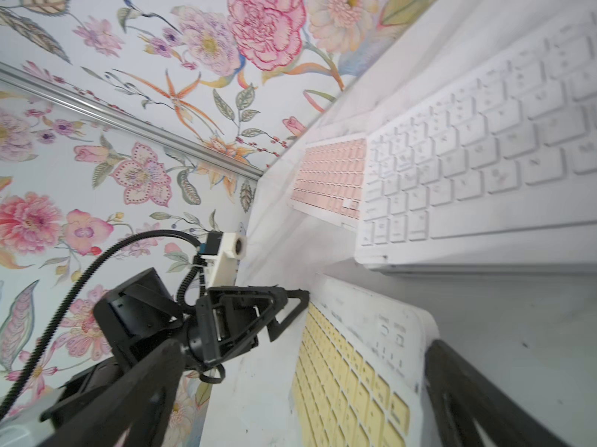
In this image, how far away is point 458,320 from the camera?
0.573 feet

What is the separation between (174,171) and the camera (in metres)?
0.73

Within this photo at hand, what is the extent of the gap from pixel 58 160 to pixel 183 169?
0.911ft

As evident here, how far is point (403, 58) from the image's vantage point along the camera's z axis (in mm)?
302

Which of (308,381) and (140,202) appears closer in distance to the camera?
(308,381)

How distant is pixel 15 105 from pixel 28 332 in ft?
1.59

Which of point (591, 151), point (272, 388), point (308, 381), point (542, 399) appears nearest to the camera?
point (591, 151)

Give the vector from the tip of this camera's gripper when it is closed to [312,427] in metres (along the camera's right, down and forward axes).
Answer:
(0.008, 0.077, 0.070)

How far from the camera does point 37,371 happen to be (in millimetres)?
548

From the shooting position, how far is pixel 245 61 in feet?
1.49

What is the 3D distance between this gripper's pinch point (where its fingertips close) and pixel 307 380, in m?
0.12

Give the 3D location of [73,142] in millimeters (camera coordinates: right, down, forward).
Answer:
(-567, -191, 629)

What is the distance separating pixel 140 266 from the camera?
0.67m

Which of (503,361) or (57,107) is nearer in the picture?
(503,361)

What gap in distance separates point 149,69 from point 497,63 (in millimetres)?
598

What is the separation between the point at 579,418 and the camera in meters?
0.12

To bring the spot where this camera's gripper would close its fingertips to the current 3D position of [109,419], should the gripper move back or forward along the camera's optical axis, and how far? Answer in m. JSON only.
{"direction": "back", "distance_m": 0.031}

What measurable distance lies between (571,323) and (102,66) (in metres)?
0.76

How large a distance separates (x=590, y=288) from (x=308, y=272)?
27.9 centimetres

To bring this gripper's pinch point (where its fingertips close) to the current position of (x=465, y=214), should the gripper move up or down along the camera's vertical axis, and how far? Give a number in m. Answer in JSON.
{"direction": "up", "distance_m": 0.053}

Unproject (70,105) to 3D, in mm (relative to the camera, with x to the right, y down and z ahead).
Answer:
(-563, -271, 614)

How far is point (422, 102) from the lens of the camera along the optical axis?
0.20 m

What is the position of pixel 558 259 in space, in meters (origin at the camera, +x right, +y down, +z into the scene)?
(0.116, 0.015, 0.111)

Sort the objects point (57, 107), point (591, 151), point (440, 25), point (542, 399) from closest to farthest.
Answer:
point (591, 151) < point (542, 399) < point (440, 25) < point (57, 107)

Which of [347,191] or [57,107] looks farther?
[57,107]

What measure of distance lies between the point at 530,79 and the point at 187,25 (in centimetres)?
48.2

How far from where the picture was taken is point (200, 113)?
607 mm
